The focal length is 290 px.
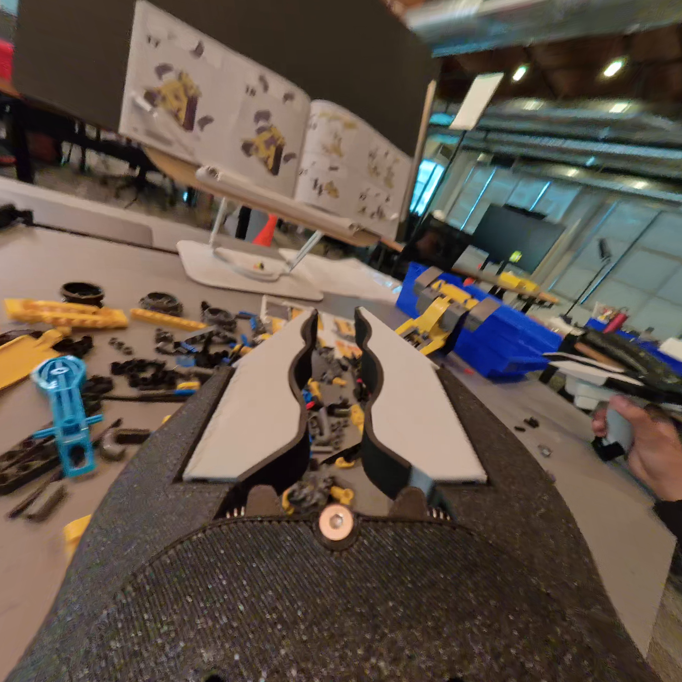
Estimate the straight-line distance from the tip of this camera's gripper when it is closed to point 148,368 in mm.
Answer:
180

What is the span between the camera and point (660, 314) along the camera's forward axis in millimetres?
4854

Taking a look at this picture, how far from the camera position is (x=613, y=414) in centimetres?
41.0

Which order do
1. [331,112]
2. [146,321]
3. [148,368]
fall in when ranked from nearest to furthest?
[148,368] → [146,321] → [331,112]

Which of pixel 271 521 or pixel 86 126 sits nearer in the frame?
pixel 271 521

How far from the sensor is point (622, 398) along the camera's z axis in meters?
0.379

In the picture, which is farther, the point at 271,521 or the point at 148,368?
the point at 148,368

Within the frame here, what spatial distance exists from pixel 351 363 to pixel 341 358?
1.6 cm

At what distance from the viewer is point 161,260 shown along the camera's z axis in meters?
0.408

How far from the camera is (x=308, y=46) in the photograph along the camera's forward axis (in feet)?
1.149

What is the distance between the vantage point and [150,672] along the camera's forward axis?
37 millimetres

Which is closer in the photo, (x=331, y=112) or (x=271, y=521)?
(x=271, y=521)

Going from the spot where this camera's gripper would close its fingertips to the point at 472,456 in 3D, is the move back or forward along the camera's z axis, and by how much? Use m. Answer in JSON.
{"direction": "back", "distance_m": 0.085}

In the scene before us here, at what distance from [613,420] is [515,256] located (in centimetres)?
553.1

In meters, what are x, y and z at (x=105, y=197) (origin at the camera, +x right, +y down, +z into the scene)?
(-2.174, -1.322, 2.639)

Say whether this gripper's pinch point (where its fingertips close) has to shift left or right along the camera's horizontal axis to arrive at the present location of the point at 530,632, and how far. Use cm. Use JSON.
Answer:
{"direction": "right", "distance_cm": 2.7}

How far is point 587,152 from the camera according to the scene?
416.7 cm

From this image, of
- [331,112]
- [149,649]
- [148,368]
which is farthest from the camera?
[331,112]

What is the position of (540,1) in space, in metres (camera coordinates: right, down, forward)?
(1.476, -2.511, 2.117)

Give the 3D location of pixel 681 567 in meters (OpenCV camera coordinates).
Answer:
(0.421, 0.279, 0.354)

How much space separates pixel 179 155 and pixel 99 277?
0.160 meters

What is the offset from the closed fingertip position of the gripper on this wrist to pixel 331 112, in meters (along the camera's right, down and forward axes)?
(-0.012, -0.280, 0.217)

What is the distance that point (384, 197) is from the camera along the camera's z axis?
1.462ft

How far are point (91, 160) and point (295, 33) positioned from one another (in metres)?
4.539

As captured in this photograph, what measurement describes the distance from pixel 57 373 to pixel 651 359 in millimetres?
1900

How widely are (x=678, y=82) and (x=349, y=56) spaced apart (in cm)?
501.5

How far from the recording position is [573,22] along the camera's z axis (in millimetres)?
2157
